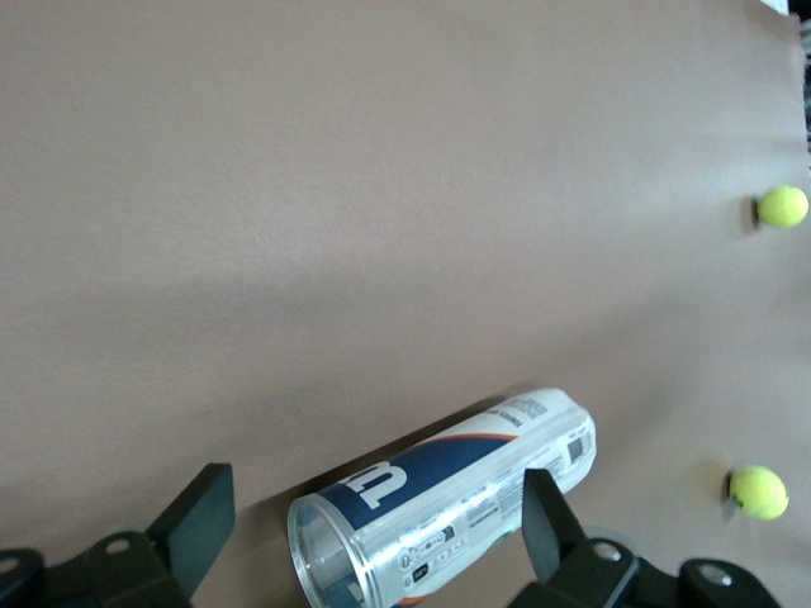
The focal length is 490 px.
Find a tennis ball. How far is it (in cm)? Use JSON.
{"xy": [758, 493], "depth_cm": 65.7}
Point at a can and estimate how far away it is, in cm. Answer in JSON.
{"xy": [378, 538], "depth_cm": 23.3}
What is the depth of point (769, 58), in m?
0.874
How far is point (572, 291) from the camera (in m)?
0.453
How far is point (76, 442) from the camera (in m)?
0.208
